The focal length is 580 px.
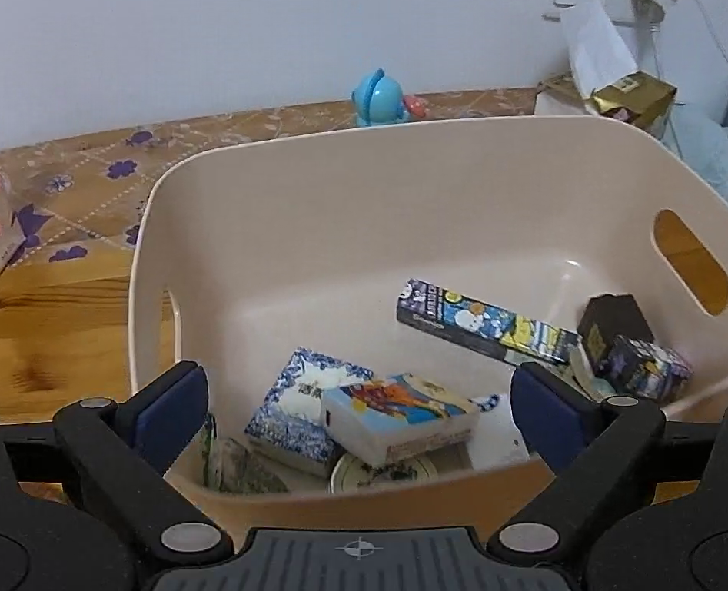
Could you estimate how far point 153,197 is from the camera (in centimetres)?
26.0

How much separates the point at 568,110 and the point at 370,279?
0.847 feet

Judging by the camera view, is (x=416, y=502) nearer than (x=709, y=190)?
Yes

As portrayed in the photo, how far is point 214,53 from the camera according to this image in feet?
1.68

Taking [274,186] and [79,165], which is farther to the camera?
[79,165]

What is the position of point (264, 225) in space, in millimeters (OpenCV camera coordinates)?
(-58, -40, 330)

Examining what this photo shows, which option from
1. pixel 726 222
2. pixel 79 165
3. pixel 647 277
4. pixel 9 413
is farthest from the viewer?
pixel 79 165

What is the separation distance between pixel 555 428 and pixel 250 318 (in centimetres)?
26.9

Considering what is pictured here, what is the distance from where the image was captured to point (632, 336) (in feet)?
1.02

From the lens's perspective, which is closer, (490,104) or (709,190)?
(709,190)

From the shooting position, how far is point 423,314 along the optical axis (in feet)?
1.12

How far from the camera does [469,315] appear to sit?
13.21 inches

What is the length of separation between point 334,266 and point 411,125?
0.10m

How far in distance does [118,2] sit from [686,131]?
0.67 meters

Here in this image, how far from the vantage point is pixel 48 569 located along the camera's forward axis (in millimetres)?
53

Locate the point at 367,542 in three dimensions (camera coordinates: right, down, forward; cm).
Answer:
(0.0, 3.0, 6.4)

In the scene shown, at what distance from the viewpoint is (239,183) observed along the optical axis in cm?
30.6

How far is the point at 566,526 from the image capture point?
0.07 meters

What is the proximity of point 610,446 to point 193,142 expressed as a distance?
0.51 m

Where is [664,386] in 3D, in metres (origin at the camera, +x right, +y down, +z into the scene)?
(0.157, 0.051, 0.269)

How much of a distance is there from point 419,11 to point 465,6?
0.167ft

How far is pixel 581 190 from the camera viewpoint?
0.36 metres

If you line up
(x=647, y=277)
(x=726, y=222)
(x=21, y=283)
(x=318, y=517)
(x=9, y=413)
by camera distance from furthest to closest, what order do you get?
(x=21, y=283) → (x=647, y=277) → (x=9, y=413) → (x=726, y=222) → (x=318, y=517)
